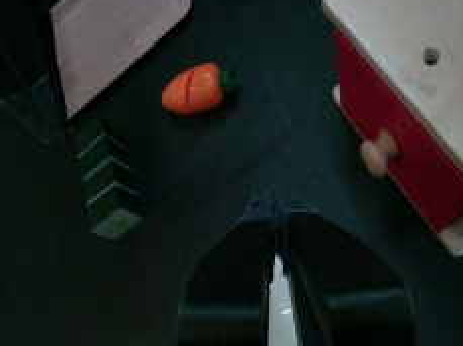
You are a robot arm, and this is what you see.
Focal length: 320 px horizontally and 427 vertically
Operator: Which side is the small toy carrot on compared to the drawer seen at column 429, row 177 in the image, right or left?
Robot: left
Operator: Imagine the robot picked up the small toy carrot and placed it at the drawer seen at column 429, row 177. Would it have moved the object closer to the camera or farther from the camera?
Robot: closer
Operator: In the camera image, is the small toy carrot up or down from the drawer seen at column 429, row 177?
Robot: up
